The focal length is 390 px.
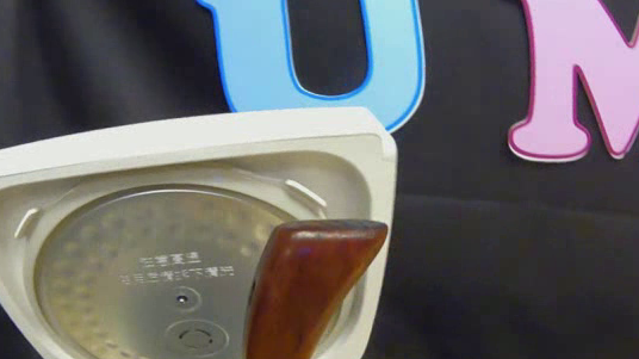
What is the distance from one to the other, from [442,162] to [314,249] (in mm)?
444

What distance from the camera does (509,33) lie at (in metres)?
0.425

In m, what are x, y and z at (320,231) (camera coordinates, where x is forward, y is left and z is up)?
(0.087, 0.000, -0.014)

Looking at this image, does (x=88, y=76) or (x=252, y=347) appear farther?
(x=88, y=76)

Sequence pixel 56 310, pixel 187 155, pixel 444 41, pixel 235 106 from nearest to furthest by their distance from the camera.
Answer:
pixel 187 155, pixel 56 310, pixel 444 41, pixel 235 106

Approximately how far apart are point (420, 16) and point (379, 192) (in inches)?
15.27

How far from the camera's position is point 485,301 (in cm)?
52.4

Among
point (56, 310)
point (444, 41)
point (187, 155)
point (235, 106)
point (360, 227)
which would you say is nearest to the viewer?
point (360, 227)

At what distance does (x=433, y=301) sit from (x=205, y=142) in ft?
1.678

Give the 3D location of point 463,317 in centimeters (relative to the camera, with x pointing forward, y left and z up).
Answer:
(54.2, -23.4, -24.2)

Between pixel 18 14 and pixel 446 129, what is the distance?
28.41 inches

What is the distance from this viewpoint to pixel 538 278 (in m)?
0.492

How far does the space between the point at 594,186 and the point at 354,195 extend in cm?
45.8

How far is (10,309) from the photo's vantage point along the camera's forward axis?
0.495ft

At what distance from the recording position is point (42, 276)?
0.162 m

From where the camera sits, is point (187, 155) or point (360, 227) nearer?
point (360, 227)

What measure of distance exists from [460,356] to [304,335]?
0.601 m

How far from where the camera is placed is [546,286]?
491 mm

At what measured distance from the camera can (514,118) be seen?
455 millimetres

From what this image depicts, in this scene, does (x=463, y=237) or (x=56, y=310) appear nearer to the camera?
(x=56, y=310)

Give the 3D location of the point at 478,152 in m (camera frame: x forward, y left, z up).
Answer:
(0.479, -0.213, 0.043)

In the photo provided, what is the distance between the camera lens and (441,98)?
47.5cm

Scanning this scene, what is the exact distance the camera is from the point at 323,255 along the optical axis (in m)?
0.087
